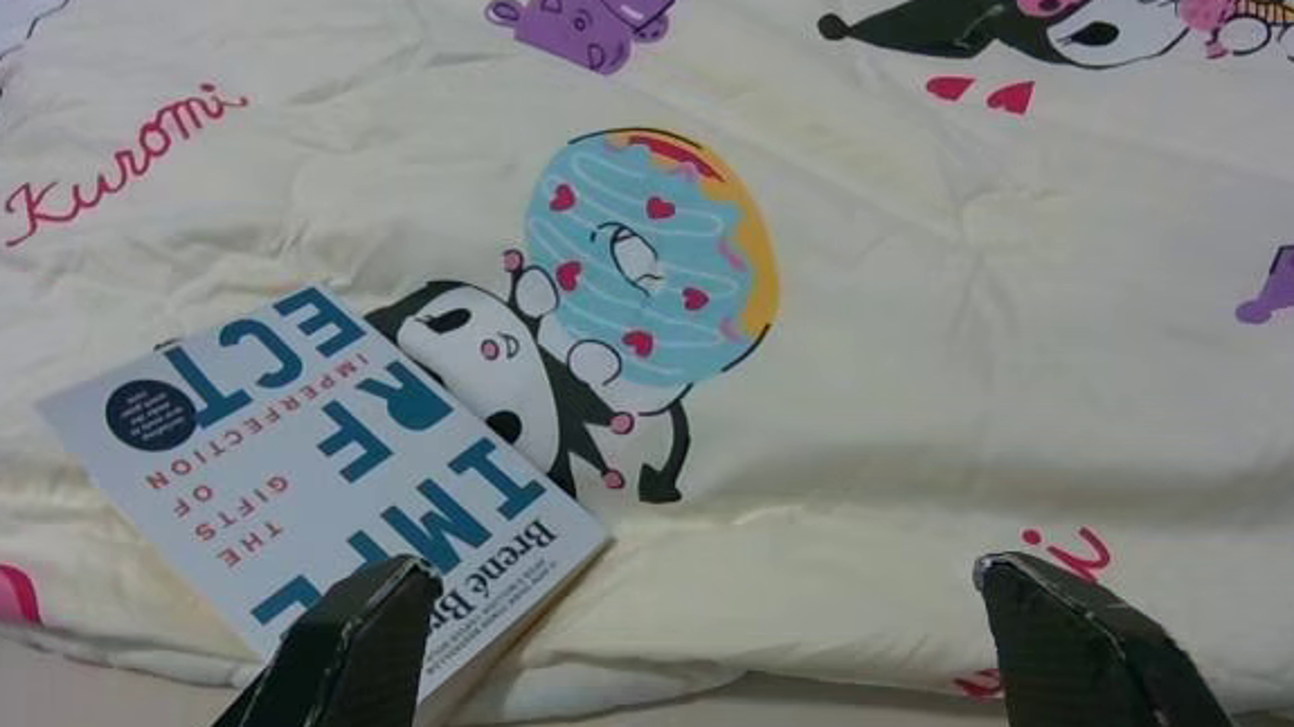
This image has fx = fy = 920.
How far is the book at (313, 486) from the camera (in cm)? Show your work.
Physical size ~ 13.7 cm
Edges: (204, 596), (425, 374)
Apparent size = sqrt((425 - 204)**2 + (596 - 374)**2) = 313 px
Distance = focal length * physical size / apparent size = 920 * 13.7 / 313 = 40.3 cm
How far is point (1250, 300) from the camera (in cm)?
36.0
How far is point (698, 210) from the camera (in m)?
0.428
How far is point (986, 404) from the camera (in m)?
0.365
